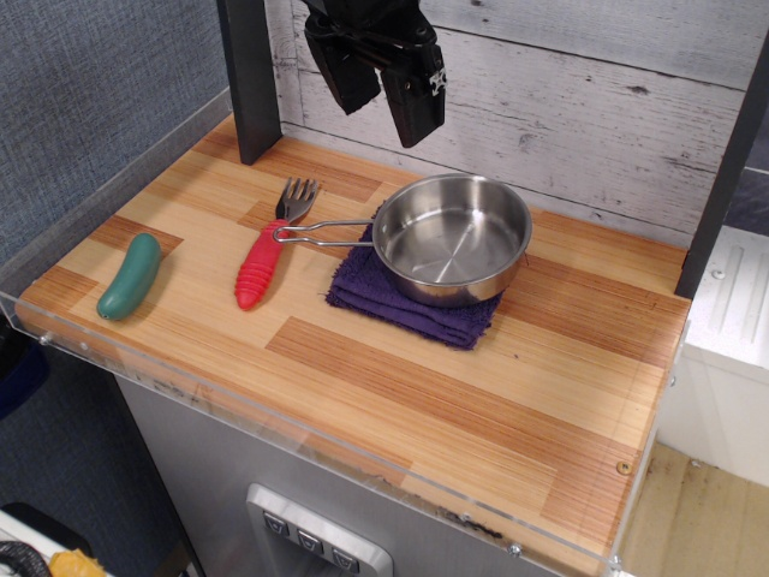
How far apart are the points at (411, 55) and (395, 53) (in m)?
0.020
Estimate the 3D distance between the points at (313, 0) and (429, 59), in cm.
8.0
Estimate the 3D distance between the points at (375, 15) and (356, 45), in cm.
2.8
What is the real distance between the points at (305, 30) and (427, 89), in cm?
8.6
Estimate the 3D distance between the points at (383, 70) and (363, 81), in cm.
4.9
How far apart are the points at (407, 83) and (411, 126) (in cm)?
2.6
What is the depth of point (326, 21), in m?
0.380
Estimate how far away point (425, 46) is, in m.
0.323
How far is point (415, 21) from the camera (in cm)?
33.5
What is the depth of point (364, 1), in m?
0.335
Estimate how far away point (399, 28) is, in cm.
33.4
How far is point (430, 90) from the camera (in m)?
0.340
